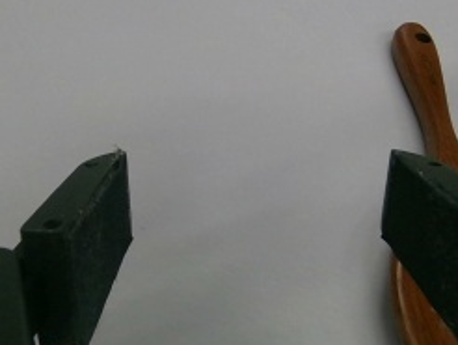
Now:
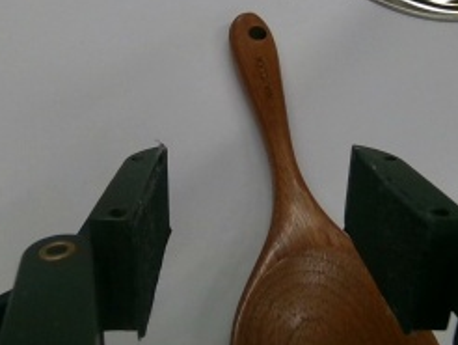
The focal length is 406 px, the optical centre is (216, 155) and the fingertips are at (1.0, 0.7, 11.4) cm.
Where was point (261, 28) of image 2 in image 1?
[426, 36]
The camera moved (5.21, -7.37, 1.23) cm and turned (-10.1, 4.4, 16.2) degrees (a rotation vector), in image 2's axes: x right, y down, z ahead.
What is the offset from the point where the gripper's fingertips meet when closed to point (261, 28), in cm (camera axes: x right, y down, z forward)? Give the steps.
In image 1: (426, 36)
Lens distortion: small
With the camera's turn undone = (426, 36) rotated by (10.1, -4.4, -16.2) degrees = (350, -94)
Disparity in y = -94 - 28 = -122 px
Pixels from centre = -94 - 155 = -249 px
Depth = (focal length · move down - pixels from centre · move ahead) / disparity = (406 · (-7.37) - (-249) · 1.23) / (-122) = (-2992.22 - (-306.27)) / (-122) = -2685.95 / (-122) = 22.0 cm
Right of the camera = (x - centre x) · depth / focal length = (261 - 216) · 22.0 / 406 = 2.4 cm
Down from the camera = (y - centre y) · depth / focal length = (28 - 155) · 22.0 / 406 = -6.9 cm
Offset = (right, down, depth) - fingertips = (2.4, -6.9, 22.0) - (1.0, 0.7, 11.4) = (1.4, -7.6, 10.6) cm
Between the fingers? no
